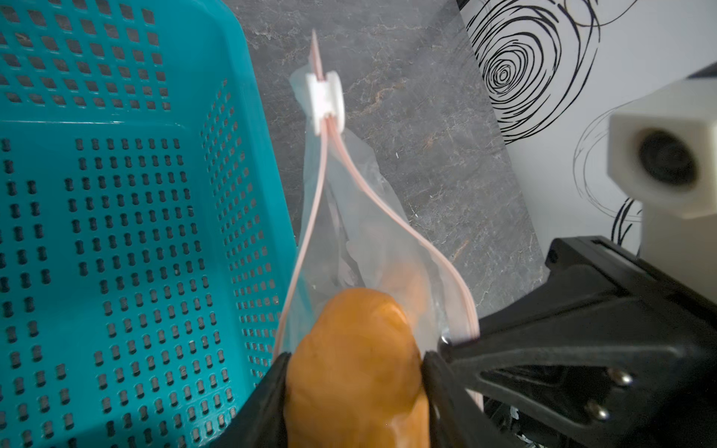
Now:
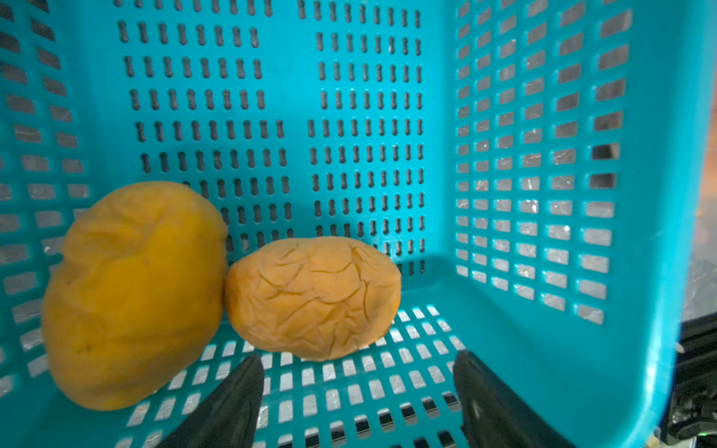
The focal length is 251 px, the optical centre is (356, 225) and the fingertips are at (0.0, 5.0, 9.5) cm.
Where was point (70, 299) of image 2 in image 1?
out of view
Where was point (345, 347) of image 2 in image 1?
out of view
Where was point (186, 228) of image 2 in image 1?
out of view
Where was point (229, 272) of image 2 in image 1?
out of view
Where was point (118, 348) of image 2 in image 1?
out of view
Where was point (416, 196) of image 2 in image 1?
[215, 356]
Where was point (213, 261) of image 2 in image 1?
out of view
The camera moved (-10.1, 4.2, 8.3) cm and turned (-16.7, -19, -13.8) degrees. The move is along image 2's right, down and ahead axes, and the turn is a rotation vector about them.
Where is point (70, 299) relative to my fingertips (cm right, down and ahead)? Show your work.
In image 1: out of view, so can't triangulate
Depth ≈ 8.3 cm
Right of the camera ≈ -9.5 cm
Down from the camera ≈ 2.3 cm
From the fingertips = (right, down, depth) - fingertips = (-9.5, 2.3, 8.3) - (0.0, 5.0, 9.5) = (-9.5, -2.7, -1.2) cm
Would closing now pinch that exact spot? no
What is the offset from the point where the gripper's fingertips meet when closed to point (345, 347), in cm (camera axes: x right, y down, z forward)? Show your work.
In image 1: out of view, so can't triangulate
Depth ≈ 11.8 cm
Right of the camera ≈ -0.5 cm
Down from the camera ≈ 5.3 cm
From the fingertips = (right, down, depth) - fingertips = (-0.5, 5.3, 11.8) - (0.0, 5.0, 9.5) = (-0.5, 0.3, 2.3) cm
Would closing now pinch that exact spot? no
